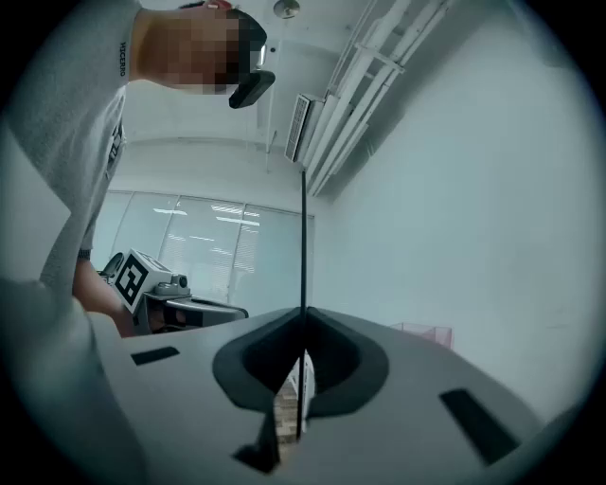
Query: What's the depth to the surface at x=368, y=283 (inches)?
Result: 47 in
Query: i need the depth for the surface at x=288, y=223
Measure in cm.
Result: 209 cm
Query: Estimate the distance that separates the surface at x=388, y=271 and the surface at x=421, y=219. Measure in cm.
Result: 46 cm
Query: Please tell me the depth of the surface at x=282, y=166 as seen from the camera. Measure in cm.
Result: 238 cm
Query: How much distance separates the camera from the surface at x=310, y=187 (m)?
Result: 2.19 m
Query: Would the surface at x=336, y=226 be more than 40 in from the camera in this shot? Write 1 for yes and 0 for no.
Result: 1
